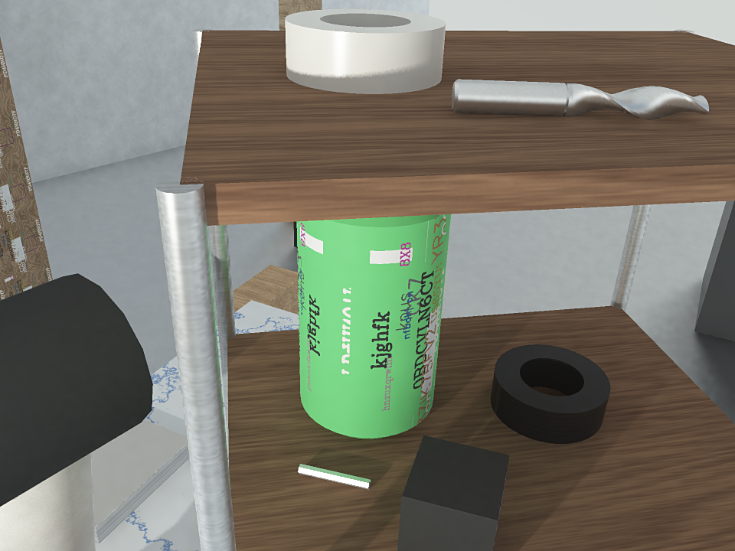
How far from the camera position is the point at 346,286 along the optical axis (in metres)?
0.285

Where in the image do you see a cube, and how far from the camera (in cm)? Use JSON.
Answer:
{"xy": [452, 498], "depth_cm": 25.1}

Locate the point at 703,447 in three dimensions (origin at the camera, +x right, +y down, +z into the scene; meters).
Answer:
(0.163, 0.083, 0.332)

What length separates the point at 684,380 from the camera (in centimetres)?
37.9

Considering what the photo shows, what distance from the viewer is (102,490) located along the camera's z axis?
727 mm

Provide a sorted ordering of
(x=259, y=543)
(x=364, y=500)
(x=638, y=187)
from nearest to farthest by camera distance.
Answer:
(x=638, y=187), (x=259, y=543), (x=364, y=500)

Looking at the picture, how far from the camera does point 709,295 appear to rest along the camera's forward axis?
2.256 meters

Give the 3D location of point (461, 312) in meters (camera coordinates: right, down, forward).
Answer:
(0.329, 0.130, 2.398)

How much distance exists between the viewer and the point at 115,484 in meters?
0.736

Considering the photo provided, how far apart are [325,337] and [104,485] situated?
1.782 ft

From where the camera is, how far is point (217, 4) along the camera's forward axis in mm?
3777

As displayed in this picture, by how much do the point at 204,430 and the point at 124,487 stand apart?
628 mm

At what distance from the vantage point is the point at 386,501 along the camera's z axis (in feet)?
0.969

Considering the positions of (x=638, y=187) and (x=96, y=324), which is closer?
(x=638, y=187)

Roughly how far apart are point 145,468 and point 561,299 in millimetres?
1992

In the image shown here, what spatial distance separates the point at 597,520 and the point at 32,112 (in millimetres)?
3507

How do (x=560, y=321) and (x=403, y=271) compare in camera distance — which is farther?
(x=560, y=321)

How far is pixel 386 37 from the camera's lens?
0.708 feet
